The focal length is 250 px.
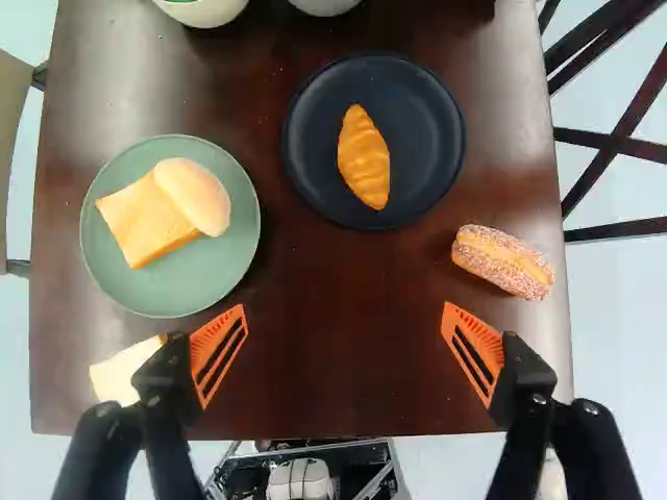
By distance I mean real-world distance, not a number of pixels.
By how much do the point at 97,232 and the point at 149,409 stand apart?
0.386 m

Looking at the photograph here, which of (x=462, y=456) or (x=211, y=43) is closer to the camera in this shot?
(x=211, y=43)

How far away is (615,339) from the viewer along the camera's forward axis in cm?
108.6

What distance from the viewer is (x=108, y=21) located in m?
0.376

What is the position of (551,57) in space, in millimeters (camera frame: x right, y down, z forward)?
(411, -401, 472)

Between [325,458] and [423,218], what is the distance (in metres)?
0.776

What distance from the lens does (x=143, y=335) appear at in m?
0.356

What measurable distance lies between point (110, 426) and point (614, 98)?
1.923 metres

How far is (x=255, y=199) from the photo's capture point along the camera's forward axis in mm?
348

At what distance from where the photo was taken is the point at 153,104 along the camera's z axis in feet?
1.219

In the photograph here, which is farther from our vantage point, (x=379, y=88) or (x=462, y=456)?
(x=462, y=456)

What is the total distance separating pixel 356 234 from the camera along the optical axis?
0.362 meters

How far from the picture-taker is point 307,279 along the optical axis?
359 mm

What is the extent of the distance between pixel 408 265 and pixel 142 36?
0.546m

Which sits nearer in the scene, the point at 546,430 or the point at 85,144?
the point at 546,430

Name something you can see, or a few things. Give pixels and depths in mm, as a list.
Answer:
- green plate (107, 267): 350 mm
- sprinkled long bun (502, 261): 300 mm
- croissant (364, 156): 319 mm
- table (344, 396): 350 mm
- dark blue plate (424, 168): 362 mm
- toast-like slice (144, 221): 342 mm

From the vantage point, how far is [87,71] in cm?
37.2

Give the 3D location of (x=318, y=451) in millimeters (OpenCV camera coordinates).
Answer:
(-76, 586, 759)
